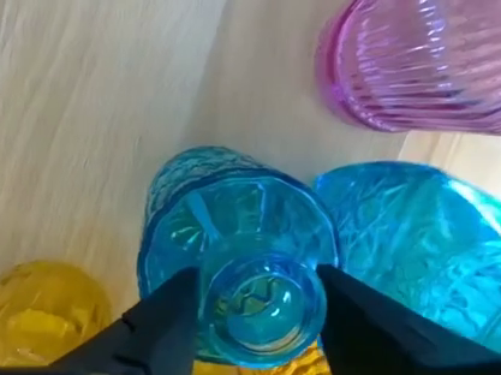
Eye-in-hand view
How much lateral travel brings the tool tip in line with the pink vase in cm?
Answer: Right 5.6 cm
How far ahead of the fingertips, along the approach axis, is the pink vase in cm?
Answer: ~2.7 cm
